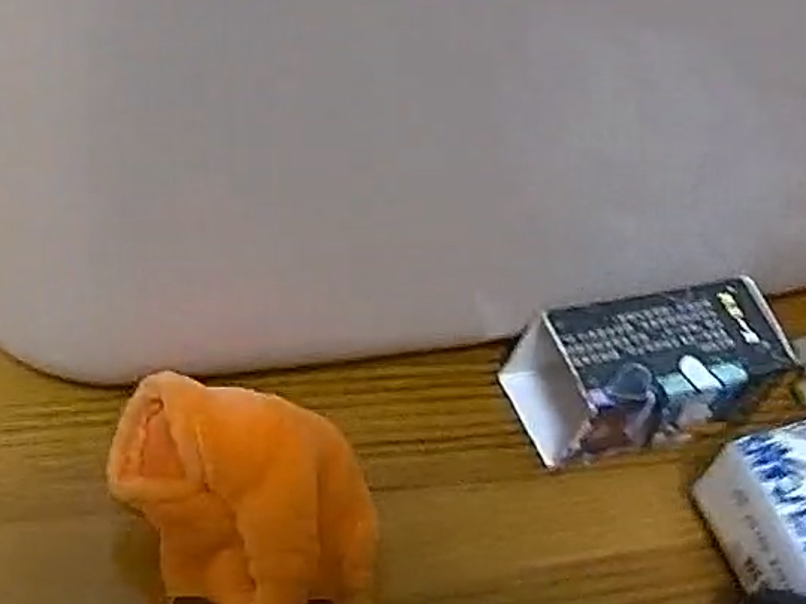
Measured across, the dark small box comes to 2.8cm.
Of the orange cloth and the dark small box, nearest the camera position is the orange cloth.
